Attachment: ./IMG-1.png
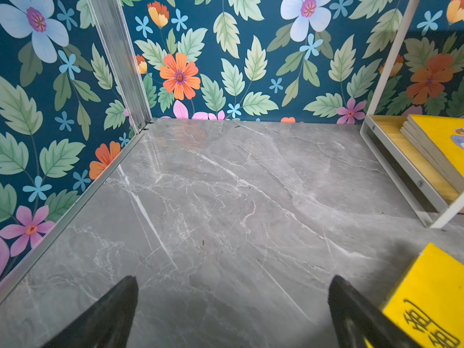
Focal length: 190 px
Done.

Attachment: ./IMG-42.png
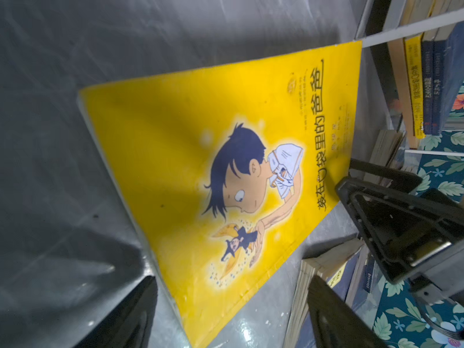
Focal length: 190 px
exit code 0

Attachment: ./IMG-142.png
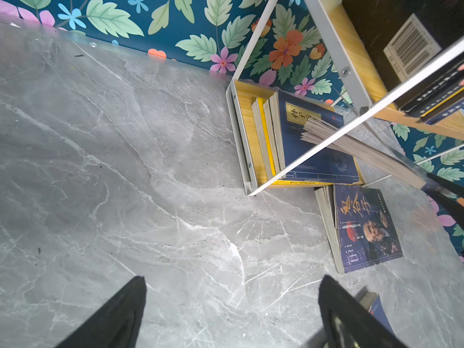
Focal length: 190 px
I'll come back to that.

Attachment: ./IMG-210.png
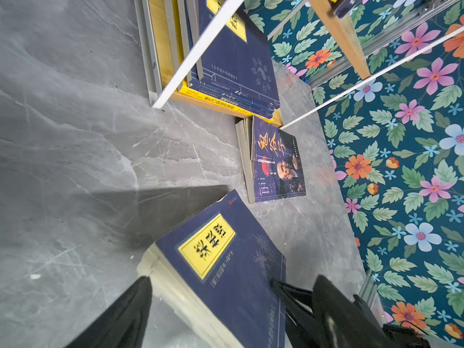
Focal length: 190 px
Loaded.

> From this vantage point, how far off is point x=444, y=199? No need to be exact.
Around 588 millimeters
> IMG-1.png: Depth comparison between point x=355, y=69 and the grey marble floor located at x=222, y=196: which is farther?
Point x=355, y=69
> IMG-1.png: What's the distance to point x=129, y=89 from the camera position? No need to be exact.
Around 430 millimeters
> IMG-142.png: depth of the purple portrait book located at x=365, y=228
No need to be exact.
Around 396 millimeters
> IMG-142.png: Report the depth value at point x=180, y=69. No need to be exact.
Around 366 millimeters
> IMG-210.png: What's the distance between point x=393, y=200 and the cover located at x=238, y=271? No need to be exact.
Around 745 millimeters
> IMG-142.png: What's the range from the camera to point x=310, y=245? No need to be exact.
Around 338 millimeters
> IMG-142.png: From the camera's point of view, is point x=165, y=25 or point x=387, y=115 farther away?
Point x=165, y=25
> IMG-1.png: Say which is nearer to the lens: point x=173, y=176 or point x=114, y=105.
Point x=173, y=176
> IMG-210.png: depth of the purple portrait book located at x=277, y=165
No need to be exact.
Around 417 millimeters
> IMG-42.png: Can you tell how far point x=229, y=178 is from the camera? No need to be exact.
Around 103 millimeters
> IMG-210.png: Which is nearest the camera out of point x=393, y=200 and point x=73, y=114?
Point x=73, y=114
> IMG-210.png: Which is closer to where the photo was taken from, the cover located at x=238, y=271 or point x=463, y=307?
The cover located at x=238, y=271
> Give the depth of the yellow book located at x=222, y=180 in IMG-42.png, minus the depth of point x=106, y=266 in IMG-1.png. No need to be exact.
-95 millimeters
